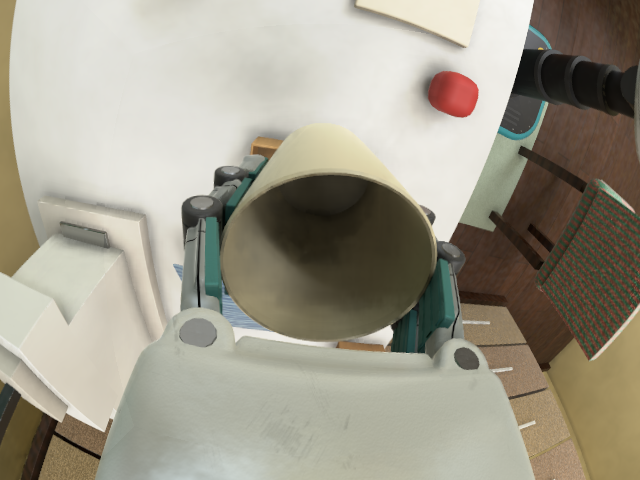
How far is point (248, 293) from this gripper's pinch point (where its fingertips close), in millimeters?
60

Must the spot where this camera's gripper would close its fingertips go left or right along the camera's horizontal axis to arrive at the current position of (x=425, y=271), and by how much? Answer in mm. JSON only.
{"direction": "right", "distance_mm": 39}

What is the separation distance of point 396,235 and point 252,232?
0.222 feet

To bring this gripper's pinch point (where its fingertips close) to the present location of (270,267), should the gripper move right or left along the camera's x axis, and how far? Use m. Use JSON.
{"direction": "left", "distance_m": 0.024}

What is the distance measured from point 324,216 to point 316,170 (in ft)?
0.398

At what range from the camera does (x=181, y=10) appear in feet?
0.700

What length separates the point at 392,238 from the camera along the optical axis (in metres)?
0.131

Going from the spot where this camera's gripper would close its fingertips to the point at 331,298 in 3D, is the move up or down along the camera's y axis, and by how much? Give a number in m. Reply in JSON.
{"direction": "down", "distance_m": 0.039}

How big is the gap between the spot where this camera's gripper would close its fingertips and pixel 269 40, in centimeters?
23.9

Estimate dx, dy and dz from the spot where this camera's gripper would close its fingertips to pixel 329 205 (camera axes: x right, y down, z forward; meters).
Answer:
(0.007, -0.013, 0.041)

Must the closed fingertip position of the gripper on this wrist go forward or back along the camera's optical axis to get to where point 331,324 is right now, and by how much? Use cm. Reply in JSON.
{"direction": "back", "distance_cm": 2.9}

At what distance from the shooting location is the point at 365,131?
0.309 m

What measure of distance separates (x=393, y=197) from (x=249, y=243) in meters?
0.071

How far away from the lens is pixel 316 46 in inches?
9.94

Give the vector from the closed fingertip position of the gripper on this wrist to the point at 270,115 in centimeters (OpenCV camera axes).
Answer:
(-5.8, -13.5, 14.8)

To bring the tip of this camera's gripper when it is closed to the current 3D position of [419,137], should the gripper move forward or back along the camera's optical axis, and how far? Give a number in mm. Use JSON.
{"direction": "forward", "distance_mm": 163}

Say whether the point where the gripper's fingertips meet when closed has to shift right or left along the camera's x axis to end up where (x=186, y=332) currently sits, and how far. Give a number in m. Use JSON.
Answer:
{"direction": "left", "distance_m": 0.026}

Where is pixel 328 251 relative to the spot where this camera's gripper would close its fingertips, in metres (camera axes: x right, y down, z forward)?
(0.005, 0.018, 0.013)

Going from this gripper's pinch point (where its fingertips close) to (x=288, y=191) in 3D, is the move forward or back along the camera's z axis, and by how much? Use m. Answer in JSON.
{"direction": "forward", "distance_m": 0.035}

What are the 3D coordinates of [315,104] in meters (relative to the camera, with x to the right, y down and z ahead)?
(-0.005, -0.156, 0.291)
